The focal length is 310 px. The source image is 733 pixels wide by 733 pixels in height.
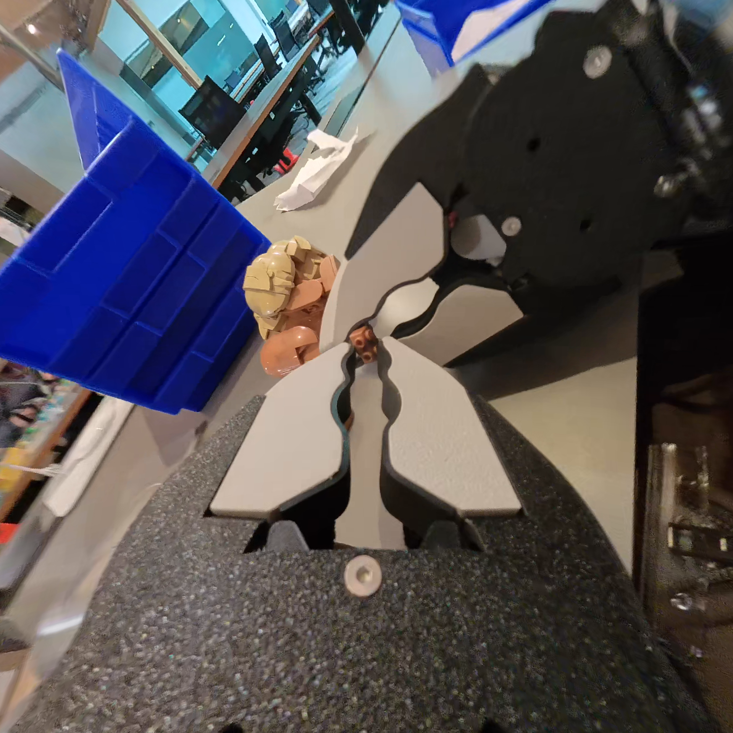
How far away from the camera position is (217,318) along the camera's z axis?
0.31 m

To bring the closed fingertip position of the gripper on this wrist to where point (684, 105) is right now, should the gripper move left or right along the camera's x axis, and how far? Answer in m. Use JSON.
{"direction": "right", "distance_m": 0.083}

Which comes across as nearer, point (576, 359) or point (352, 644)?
point (352, 644)

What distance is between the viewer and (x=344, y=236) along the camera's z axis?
1.104ft

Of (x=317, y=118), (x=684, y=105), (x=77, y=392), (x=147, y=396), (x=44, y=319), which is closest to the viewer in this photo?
(x=684, y=105)

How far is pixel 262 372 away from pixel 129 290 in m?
0.13

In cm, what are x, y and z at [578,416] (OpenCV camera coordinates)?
(9.1, 2.1, 13.2)

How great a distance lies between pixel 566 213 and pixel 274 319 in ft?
0.63

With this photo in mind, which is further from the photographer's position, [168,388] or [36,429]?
[36,429]

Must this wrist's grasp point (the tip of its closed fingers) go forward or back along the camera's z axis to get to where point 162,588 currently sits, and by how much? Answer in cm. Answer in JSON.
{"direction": "back", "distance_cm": 9.2}

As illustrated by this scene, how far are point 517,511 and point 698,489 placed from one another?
10.2cm

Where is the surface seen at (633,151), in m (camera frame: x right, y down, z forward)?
(0.078, -0.063, 0.090)

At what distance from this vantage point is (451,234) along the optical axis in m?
0.13

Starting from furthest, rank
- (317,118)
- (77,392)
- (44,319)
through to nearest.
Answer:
(317,118) → (77,392) → (44,319)

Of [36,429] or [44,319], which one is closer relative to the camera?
[44,319]

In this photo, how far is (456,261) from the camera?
14.2 cm

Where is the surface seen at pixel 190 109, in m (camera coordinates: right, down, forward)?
(-1.480, -2.165, 2.589)

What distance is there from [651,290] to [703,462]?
0.07 meters

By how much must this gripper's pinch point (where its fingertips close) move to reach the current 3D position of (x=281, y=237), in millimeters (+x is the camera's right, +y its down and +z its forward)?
(-125, -180, 309)

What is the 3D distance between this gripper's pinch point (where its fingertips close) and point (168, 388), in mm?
241

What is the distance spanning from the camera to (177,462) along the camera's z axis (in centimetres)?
30.5

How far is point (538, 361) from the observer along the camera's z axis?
153mm

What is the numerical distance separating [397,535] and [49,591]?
1.404 feet

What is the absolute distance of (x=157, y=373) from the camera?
291 mm

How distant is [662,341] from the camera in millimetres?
131

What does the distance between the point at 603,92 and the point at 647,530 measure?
0.473ft

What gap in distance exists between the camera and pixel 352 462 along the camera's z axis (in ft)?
0.62
